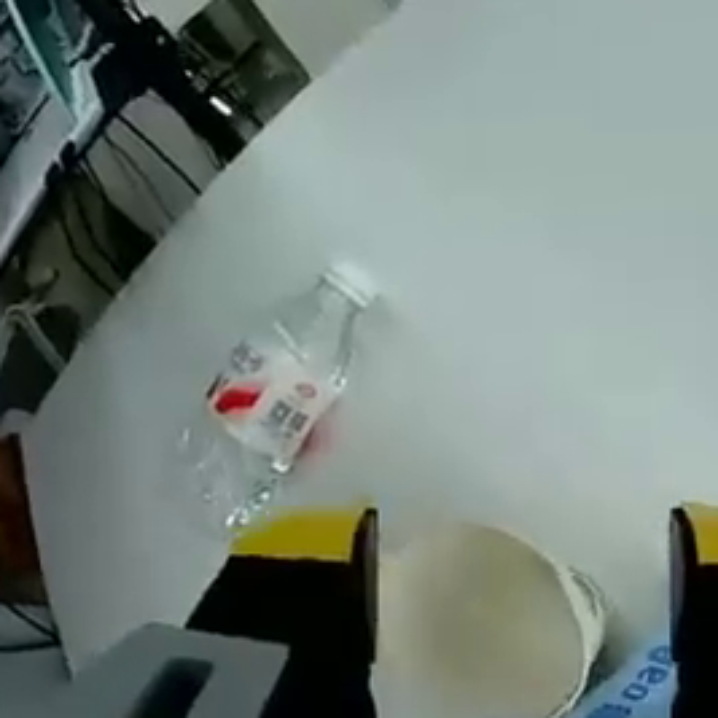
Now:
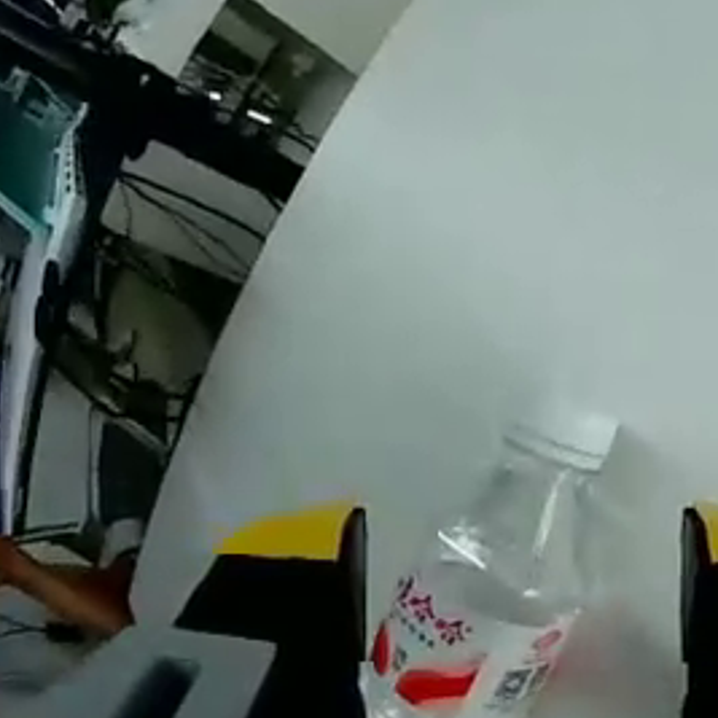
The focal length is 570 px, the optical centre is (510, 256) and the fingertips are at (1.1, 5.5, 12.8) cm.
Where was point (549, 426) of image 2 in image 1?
[344, 272]
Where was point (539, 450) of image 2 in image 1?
[334, 281]
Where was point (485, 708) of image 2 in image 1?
[259, 424]
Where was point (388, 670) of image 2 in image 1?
[215, 395]
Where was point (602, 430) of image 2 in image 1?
[371, 286]
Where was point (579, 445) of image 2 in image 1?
[356, 287]
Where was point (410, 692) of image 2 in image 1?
[223, 405]
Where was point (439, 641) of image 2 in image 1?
[249, 371]
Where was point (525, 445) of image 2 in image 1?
[328, 278]
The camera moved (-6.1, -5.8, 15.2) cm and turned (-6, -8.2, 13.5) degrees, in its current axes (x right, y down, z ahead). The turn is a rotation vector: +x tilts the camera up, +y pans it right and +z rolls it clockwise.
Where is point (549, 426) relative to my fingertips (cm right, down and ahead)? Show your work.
Match in image 1: (344, 272)
Lens distortion: small
Without the rotation = (344, 272) rotated by (6, 8.2, -13.5) degrees = (430, 241)
Parallax in y = 241 - 426 = -185 px
Pixels from centre = 241 - 256 = -15 px
Depth = (focal length · move down - pixels from centre · move ahead) / parallax = (570 · (-5.8) - (-15) · 15.2) / (-185) = (-3306 - (-228)) / (-185) = -3078 / (-185) = 16.6 cm
Right of the camera ≈ 1.2 cm
Down from the camera ≈ 5.1 cm
Offset = (right, down, depth) - fingertips = (1.2, 5.1, 16.6) - (1.1, 5.5, 12.8) = (0.1, -0.4, 3.8) cm
If I closed now, would that point be between the fingertips? no
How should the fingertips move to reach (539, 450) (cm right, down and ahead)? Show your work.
Match in image 1: (334, 281)
Lens distortion: small
Without the rotation = (334, 281) rotated by (6, 8.2, -13.5) degrees = (423, 252)
Parallax in y = 252 - 450 = -198 px
Pixels from centre = 252 - 256 = -4 px
Depth = (focal length · move down - pixels from centre · move ahead) / parallax = (570 · (-5.8) - (-4) · 15.2) / (-198) = (-3306 - (-60.8)) / (-198) = -3245.2 / (-198) = 16.4 cm
Right of the camera ≈ 0.9 cm
Down from the camera ≈ 5.8 cm
Offset = (right, down, depth) - fingertips = (0.9, 5.8, 16.4) - (1.1, 5.5, 12.8) = (-0.2, 0.3, 3.6) cm
If I closed now, would that point be between the fingertips? no
